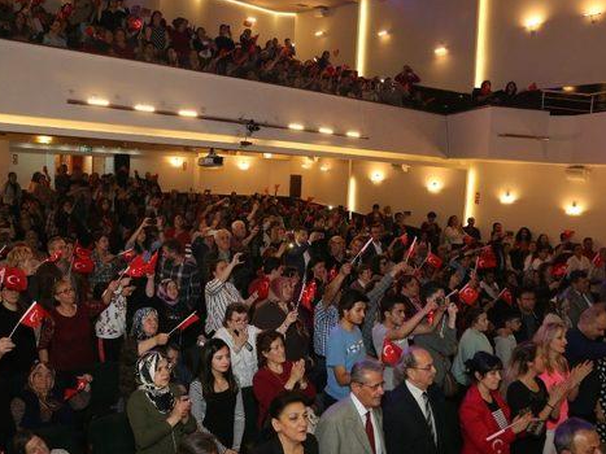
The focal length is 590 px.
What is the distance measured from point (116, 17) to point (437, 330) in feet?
29.0

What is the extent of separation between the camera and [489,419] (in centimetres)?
376

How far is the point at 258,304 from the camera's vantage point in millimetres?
5251

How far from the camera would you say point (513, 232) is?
1428cm

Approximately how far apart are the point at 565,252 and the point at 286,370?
26.1ft

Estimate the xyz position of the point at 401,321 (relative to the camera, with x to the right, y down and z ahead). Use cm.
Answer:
(79, 76, 481)

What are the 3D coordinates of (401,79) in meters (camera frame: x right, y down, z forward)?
(2.60, -3.89, 15.88)

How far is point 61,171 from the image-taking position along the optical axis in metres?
12.7

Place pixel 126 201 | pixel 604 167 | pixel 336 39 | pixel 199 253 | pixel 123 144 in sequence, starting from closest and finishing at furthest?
pixel 199 253 < pixel 126 201 < pixel 604 167 < pixel 123 144 < pixel 336 39

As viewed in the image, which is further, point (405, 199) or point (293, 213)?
point (405, 199)

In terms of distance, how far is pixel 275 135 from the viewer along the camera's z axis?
12.5 m

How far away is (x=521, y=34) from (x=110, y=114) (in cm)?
1126

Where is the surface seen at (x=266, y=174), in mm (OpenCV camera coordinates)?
(-1329, -1911, 21624)

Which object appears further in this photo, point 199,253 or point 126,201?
point 126,201

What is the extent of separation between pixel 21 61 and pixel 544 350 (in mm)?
8564

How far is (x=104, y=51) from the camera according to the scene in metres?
10.2

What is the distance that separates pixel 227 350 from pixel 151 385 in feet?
2.08

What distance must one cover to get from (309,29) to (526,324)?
57.8 feet

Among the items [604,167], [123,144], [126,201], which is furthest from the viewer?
[123,144]

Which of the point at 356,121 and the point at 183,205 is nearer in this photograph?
the point at 183,205

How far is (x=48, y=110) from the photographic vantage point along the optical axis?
9.53m

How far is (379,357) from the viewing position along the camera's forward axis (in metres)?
4.70

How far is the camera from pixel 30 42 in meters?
9.29
